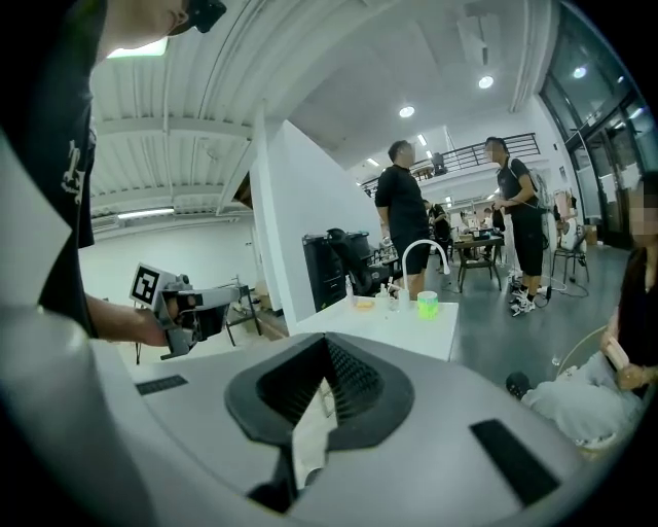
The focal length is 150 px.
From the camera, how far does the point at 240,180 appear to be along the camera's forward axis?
2372 mm

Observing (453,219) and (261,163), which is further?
(453,219)

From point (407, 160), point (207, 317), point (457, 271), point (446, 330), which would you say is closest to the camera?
point (207, 317)

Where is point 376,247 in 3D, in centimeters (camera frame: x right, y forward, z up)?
(141.5, 432.8, 37.2)

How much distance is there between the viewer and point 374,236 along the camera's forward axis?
433.1 cm

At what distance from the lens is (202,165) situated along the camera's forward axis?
1.90 m

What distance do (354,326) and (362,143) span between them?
8088mm

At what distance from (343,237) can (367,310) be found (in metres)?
0.85

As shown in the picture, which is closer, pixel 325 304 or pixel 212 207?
pixel 325 304

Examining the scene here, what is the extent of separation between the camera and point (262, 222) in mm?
2167

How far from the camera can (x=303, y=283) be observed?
4.729ft

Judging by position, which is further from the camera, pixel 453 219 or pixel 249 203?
pixel 249 203

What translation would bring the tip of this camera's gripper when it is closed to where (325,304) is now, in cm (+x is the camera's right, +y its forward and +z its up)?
(-1.7, 174.3, -47.7)

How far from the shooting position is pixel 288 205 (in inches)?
54.55

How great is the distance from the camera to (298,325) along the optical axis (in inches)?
32.35

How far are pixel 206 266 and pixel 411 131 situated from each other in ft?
29.45

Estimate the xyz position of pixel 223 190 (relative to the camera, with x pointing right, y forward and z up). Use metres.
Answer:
(-2.033, 2.575, 1.365)

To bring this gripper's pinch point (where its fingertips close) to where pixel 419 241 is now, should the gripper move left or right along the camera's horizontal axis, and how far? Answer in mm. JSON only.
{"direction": "right", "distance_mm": 442}

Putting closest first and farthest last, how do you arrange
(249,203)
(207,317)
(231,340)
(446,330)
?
(207,317) → (446,330) → (231,340) → (249,203)

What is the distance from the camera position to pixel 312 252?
1.84 m

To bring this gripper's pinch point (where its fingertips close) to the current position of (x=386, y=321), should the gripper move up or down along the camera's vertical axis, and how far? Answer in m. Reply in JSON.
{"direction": "down", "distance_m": 0.244}

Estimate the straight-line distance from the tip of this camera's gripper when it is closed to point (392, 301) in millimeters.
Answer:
837

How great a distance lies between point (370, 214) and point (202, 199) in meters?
4.50

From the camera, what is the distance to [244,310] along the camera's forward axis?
2517 millimetres

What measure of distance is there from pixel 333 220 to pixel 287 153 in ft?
5.38

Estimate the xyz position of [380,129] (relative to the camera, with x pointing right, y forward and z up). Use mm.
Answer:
(2267, 5246, 5563)

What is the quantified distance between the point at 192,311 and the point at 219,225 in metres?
4.93
